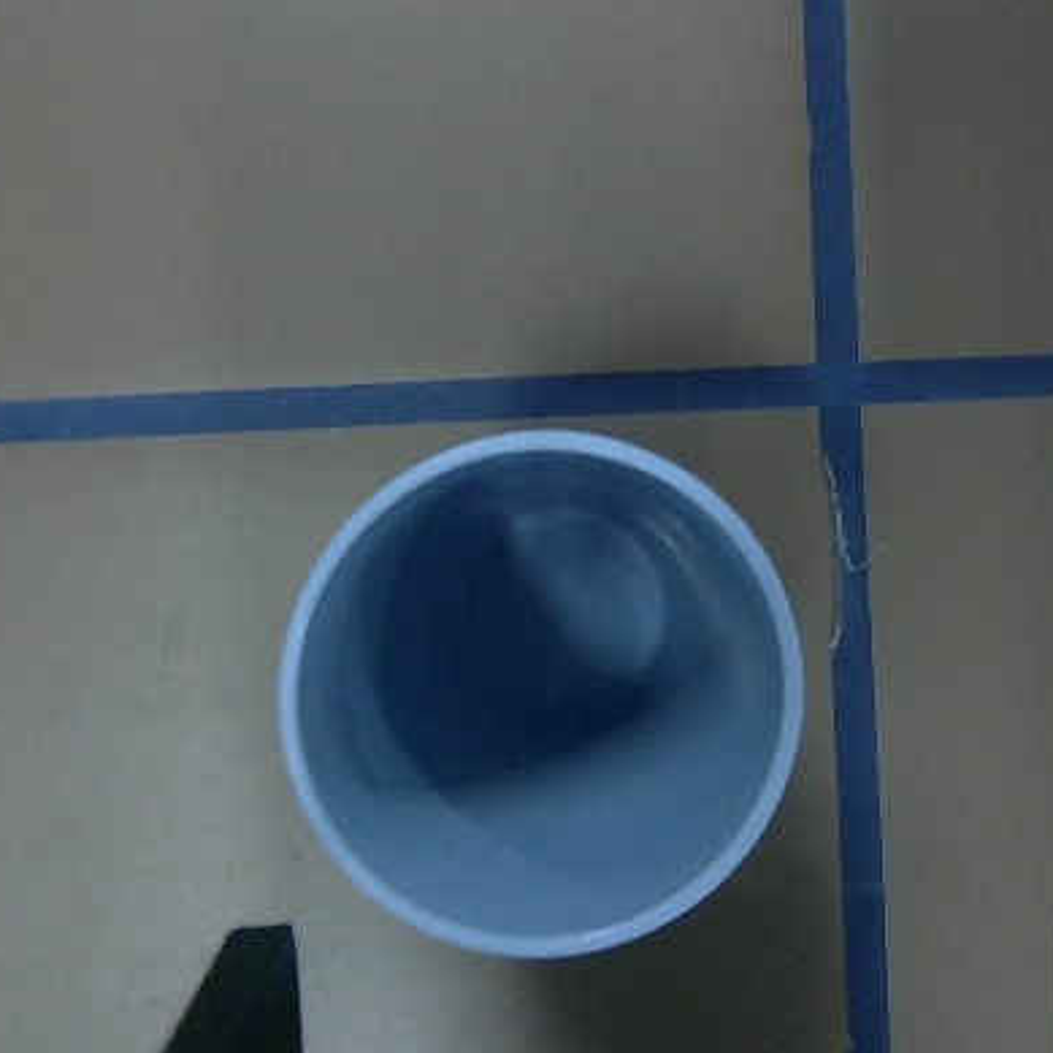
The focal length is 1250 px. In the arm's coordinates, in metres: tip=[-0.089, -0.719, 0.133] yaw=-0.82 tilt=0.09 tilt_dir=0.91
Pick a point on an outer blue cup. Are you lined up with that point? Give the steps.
Outer blue cup: pixel (542, 669)
Where the gripper would land: (664, 893)
Gap right in the image ≈ -0.022 m
Gap up in the image ≈ 0.016 m
Image right, in the arm's axes = (cos(yaw), sin(yaw)) = (cos(-0.82), sin(-0.82)) = (0.682, -0.731)
Image up, in the arm's axes = (-sin(yaw), cos(yaw)) = (0.731, 0.682)
Move = gap right * image right + gap up * image up = -0.022 * (0.682, -0.731) + 0.016 * (0.731, 0.682) = (-0.003, 0.027) m
Goal = tip + move = (-0.089, -0.719) + (-0.003, 0.027) = (-0.092, -0.692) m
Distance to move = sqrt((-0.003)^2 + 0.027^2) = 0.027 m
Lined up (within 0.02 m)? 0.027 >= 0.02, so no
